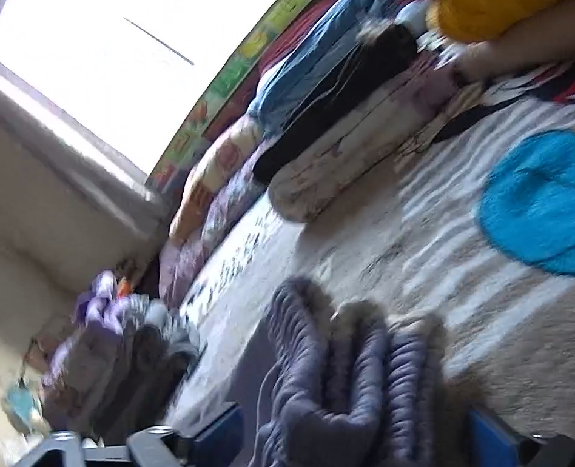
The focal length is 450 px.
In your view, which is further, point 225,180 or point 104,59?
point 104,59

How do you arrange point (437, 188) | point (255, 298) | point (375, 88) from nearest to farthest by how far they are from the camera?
1. point (437, 188)
2. point (375, 88)
3. point (255, 298)

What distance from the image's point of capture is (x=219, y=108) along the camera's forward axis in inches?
68.03

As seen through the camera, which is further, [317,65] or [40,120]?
[40,120]

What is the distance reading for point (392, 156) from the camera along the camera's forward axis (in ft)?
1.381

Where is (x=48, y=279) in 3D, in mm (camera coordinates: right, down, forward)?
(-1376, 210, 2325)

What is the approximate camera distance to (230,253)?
43.37 inches

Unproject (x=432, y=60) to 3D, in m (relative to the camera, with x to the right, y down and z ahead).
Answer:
(0.134, -0.174, 0.404)

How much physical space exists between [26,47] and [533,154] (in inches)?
92.16

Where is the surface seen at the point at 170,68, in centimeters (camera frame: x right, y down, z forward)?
(-51.6, -71.6, 181.7)

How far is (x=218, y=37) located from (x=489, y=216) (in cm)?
176.6

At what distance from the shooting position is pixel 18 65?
6.100ft

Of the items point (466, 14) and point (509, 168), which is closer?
point (509, 168)

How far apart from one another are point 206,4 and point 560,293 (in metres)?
1.878

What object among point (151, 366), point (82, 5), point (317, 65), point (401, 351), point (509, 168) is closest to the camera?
point (401, 351)

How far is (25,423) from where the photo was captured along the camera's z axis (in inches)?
63.38

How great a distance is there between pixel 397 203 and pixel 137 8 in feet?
6.065

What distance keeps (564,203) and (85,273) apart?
2402mm

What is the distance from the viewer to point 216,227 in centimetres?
144.4

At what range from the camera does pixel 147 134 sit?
1.910 metres

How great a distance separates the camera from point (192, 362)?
2.019 feet

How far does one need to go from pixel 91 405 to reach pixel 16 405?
1475 mm

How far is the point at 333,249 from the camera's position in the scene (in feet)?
1.284
